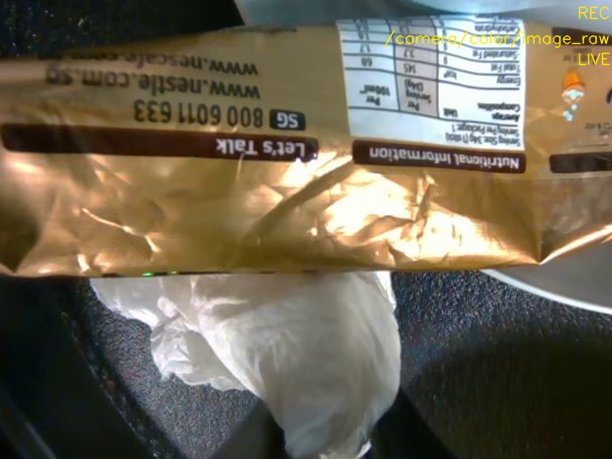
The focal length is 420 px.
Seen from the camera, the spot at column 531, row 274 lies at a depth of 8.0cm.
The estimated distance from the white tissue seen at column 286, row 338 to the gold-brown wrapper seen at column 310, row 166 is 3.5cm.
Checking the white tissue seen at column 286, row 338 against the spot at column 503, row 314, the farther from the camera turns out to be the spot at column 503, row 314.
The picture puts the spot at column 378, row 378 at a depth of 7.9cm.
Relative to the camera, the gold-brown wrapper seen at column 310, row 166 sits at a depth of 6.3cm.
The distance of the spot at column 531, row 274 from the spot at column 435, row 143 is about 3.6cm.
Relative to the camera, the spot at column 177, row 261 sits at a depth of 6.5cm.
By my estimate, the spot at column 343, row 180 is 6.4cm from the camera.
